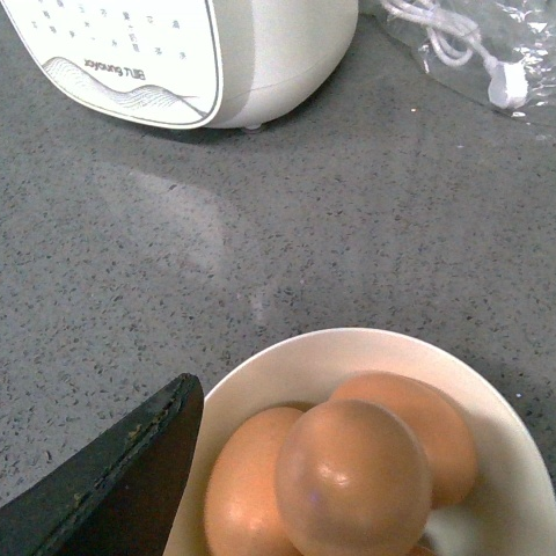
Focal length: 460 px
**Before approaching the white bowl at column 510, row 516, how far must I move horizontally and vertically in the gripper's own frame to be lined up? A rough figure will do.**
0.04 m right; 0.07 m down

